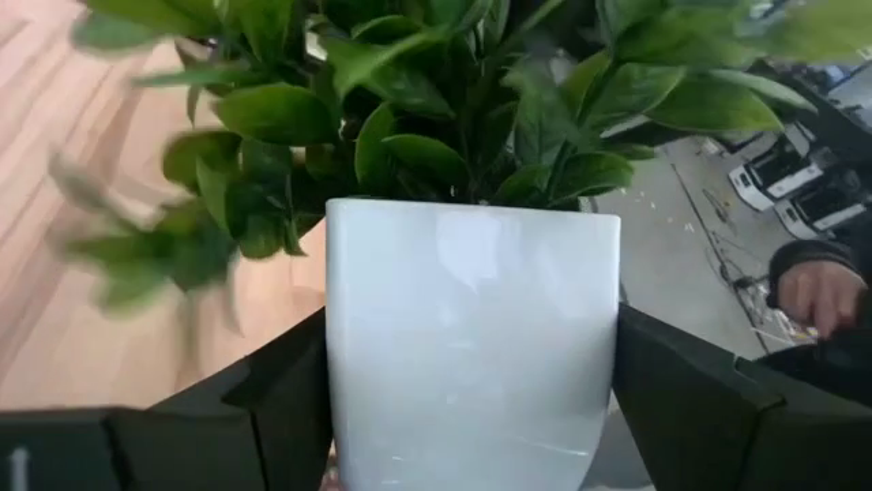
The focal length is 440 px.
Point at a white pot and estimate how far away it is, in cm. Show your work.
Position in the image: (473, 287)
Endpoints: (329, 345), (613, 345)
Span in the image = 613 - 329 = 284 px
Physical span ≈ 5.5 cm
Distance from the camera = focal length · physical span / span in the image = 440 · 5.5 / 284 = 8.5 cm
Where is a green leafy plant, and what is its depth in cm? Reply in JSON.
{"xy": [309, 113], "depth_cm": 9.1}
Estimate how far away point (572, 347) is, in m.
0.084
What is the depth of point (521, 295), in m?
0.081
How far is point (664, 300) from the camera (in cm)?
290.2
